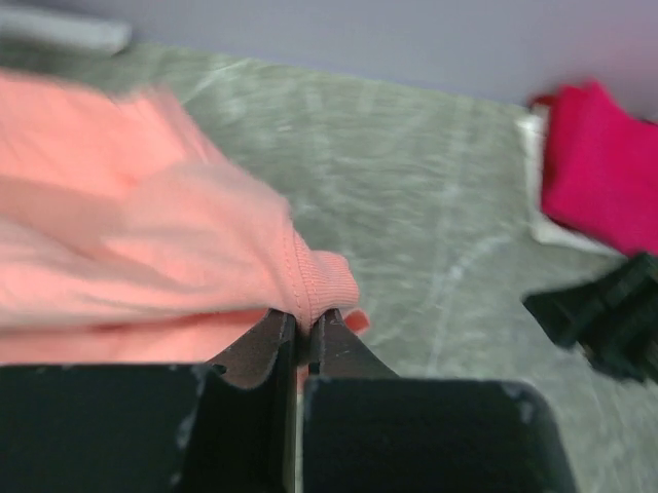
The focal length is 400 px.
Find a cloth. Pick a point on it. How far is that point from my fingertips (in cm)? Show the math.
Where the fingertips would meet: at (311, 297), depth: about 14.9 cm
Cloth: at (599, 185), depth: about 53.9 cm
Ahead = object depth - fingertip depth = 53.9 - 14.9 = 39.0 cm
Right of the fingertips: about 37.4 cm
Down from the fingertips: about -10.4 cm
Straight-line distance = sqrt(ahead^2 + right^2 + down^2) = sqrt(39.0^2 + 37.4^2 + (-10.4)^2) = 55.0 cm
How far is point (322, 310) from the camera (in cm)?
11.7
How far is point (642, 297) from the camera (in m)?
0.301
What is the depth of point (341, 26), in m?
0.472
